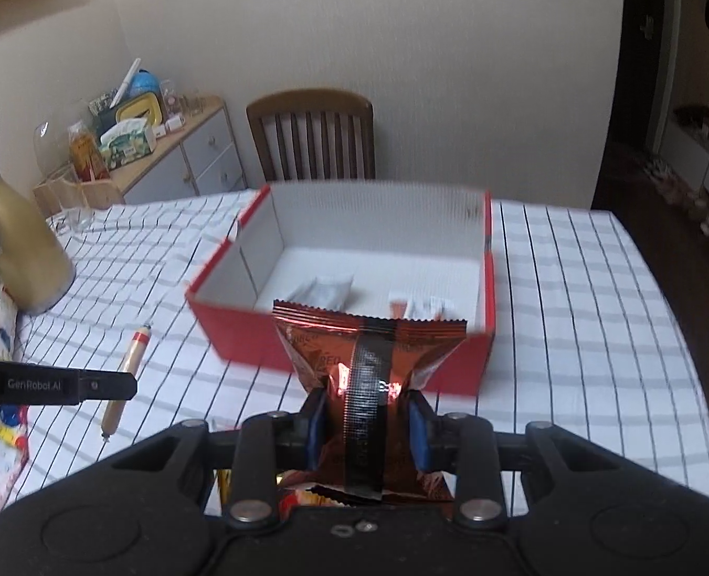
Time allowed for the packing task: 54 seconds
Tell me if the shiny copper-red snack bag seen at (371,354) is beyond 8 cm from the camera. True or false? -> True
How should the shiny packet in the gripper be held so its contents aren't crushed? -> Gently, with a light grip
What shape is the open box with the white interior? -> The open box is rectangular.
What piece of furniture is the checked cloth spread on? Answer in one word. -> Table
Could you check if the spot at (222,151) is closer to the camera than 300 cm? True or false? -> True
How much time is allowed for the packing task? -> The packing task is allowed 54 seconds.
